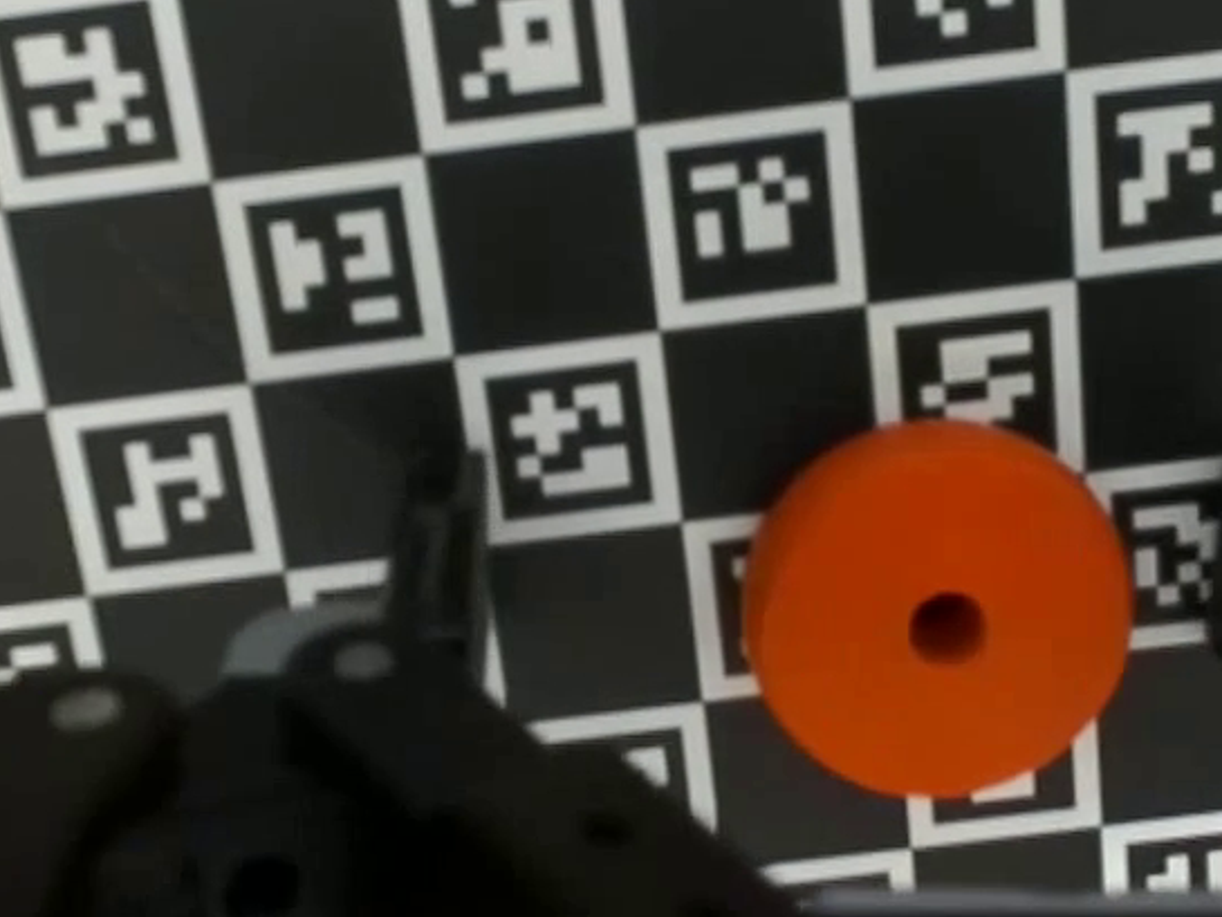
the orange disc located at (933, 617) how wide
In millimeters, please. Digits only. 36
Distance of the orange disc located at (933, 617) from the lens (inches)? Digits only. 6.3
